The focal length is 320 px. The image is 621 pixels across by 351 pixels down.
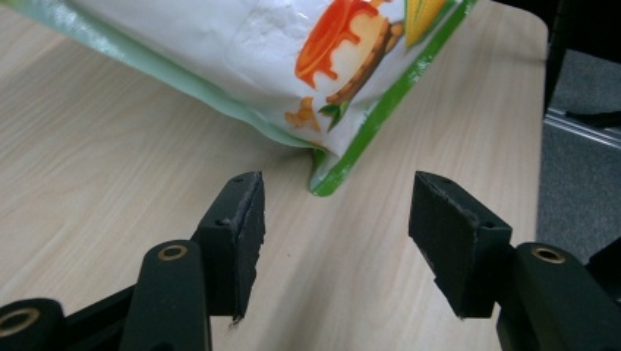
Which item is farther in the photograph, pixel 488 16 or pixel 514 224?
pixel 488 16

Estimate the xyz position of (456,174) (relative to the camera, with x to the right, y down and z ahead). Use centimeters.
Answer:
(8.8, -0.1, 19.2)

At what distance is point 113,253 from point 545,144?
1.27 metres

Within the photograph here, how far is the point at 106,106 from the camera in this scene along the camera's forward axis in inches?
7.98

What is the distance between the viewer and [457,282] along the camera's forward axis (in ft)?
0.25

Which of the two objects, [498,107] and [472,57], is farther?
[472,57]

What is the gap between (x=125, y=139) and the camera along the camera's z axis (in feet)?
0.62

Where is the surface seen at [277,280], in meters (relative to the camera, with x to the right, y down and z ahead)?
(-0.016, 0.051, 0.154)

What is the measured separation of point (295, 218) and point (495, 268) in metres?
0.11

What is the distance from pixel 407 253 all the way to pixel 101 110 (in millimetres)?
204

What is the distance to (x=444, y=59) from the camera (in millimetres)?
249

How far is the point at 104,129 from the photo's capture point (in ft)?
0.63

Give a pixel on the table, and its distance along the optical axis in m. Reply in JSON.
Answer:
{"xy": [88, 168], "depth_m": 0.178}

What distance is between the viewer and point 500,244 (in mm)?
70

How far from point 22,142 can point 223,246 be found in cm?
19.0

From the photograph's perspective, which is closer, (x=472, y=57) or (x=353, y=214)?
(x=353, y=214)

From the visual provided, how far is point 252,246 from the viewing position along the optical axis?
0.278 feet

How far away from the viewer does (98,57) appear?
225mm
